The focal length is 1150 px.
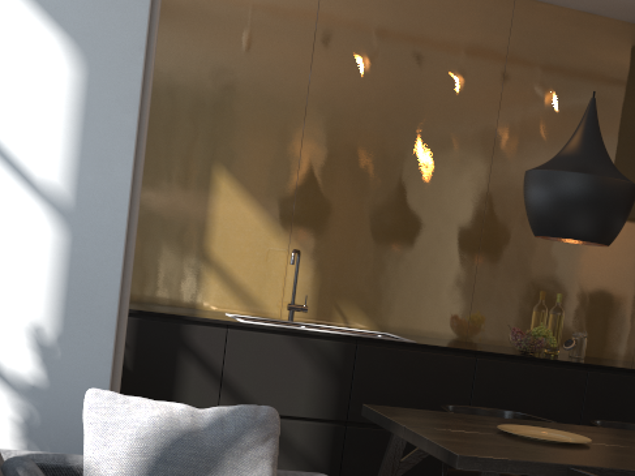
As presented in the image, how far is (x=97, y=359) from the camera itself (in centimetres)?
317

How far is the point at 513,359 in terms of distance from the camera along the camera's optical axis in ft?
19.0

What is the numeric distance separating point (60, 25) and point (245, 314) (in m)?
3.15

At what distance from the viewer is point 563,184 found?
4.03 meters

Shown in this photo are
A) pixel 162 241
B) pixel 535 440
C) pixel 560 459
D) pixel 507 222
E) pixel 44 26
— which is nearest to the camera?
pixel 44 26

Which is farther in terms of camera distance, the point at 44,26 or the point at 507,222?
the point at 507,222

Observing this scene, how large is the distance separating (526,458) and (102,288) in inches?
56.1

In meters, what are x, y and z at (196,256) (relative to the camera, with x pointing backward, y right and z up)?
(-6.09, -0.62, -0.10)

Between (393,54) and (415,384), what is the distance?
181 cm

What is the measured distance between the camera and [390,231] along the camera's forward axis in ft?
20.8

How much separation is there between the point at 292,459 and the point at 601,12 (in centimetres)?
305

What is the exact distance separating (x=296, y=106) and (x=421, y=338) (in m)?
1.37

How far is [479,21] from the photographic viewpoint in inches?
254

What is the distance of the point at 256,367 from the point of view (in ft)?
17.9

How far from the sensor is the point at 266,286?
20.3 ft

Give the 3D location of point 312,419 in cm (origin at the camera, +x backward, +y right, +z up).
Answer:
(-554, -3, -87)

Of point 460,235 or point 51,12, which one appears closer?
point 51,12

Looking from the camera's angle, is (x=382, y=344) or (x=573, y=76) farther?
(x=573, y=76)

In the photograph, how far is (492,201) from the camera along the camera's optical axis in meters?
6.47

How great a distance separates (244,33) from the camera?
242 inches

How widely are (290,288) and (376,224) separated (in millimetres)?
584

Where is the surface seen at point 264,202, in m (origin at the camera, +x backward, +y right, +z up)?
(-6.17, -0.27, 0.18)

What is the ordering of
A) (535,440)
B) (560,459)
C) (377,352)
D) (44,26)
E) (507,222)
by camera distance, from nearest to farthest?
1. (44,26)
2. (560,459)
3. (535,440)
4. (377,352)
5. (507,222)
